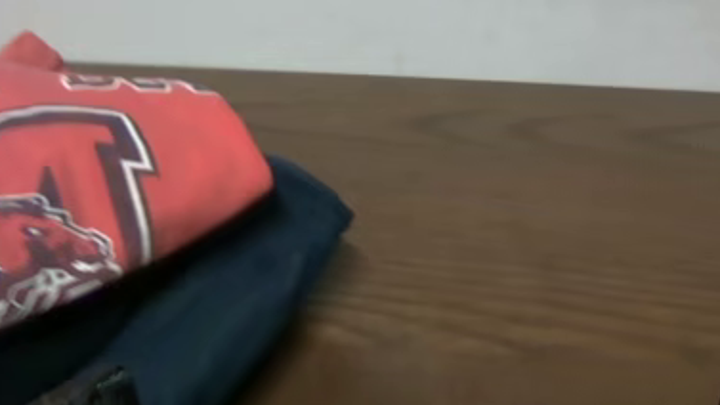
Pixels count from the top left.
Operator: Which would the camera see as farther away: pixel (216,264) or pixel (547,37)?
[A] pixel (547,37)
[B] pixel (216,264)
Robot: [A] pixel (547,37)
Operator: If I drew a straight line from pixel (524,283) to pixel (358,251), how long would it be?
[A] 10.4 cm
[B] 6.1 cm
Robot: [A] 10.4 cm
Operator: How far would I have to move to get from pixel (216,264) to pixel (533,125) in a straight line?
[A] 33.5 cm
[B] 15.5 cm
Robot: [A] 33.5 cm
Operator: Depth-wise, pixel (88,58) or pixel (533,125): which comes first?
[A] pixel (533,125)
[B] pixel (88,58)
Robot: [A] pixel (533,125)
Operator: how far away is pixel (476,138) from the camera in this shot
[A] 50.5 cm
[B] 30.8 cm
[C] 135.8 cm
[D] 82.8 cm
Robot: [A] 50.5 cm
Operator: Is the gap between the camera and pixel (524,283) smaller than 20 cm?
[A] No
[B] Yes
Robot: [A] No
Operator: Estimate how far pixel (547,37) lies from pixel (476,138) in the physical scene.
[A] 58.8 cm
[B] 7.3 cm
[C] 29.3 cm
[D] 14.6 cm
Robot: [D] 14.6 cm
